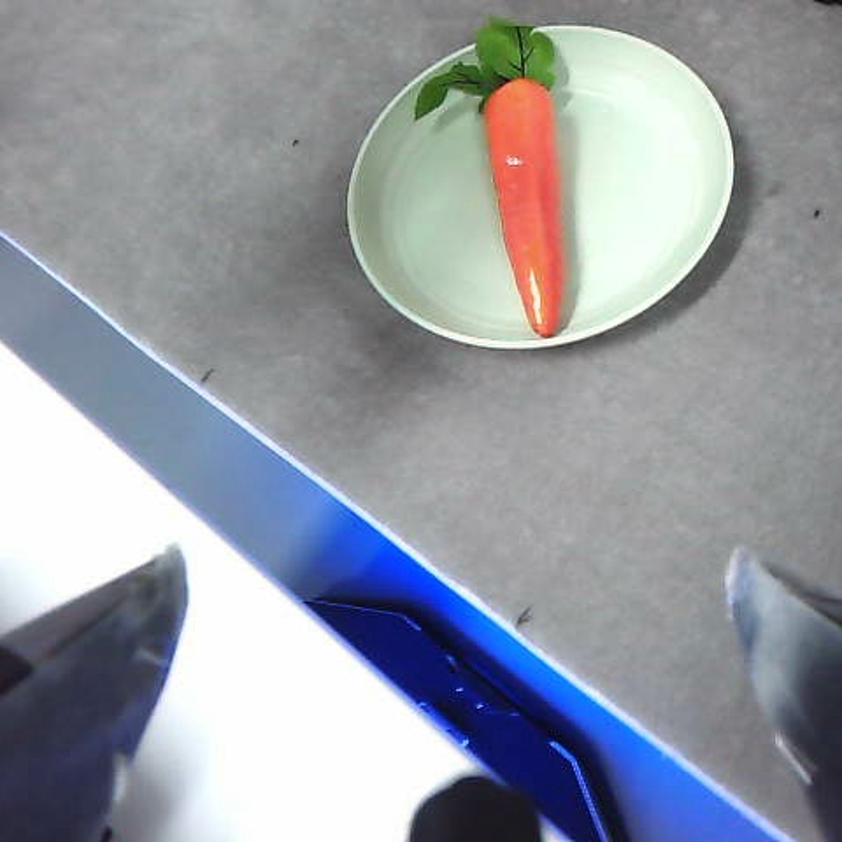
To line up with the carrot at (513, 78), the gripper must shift right.
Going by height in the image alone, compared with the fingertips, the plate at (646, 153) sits higher.
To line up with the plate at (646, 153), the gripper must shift right.
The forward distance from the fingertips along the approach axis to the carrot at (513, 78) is 0.351m.
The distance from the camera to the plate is 0.422m.
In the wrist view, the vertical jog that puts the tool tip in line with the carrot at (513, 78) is 0.089m up.
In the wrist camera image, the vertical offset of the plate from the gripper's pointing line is 0.051m up.
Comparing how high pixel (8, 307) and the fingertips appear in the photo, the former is higher.
